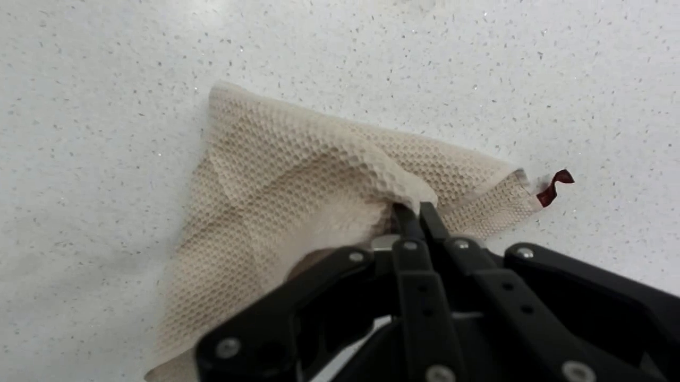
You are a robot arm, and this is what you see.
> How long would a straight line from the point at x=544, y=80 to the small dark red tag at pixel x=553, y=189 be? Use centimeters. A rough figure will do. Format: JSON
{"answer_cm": 9}
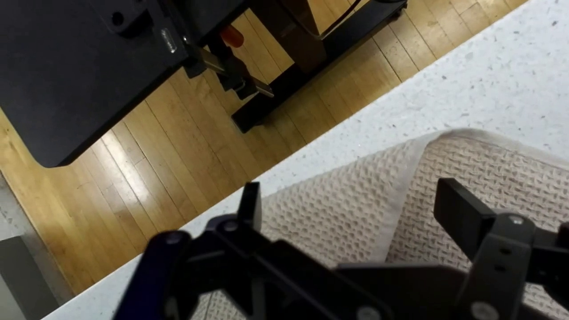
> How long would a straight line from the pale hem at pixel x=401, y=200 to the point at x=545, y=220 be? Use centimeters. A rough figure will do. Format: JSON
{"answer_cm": 8}
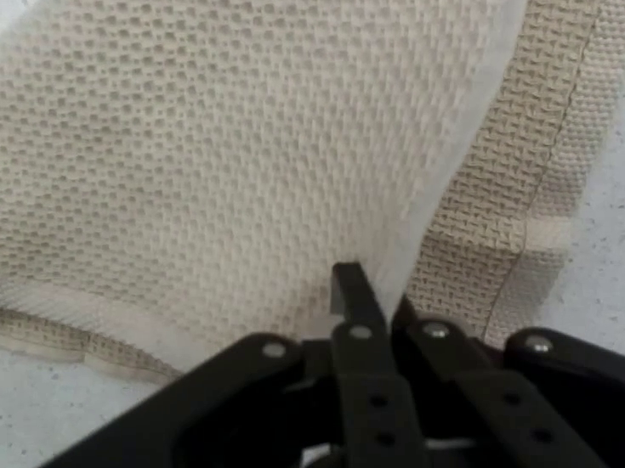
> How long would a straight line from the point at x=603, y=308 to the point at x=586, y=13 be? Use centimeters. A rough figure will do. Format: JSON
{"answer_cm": 13}
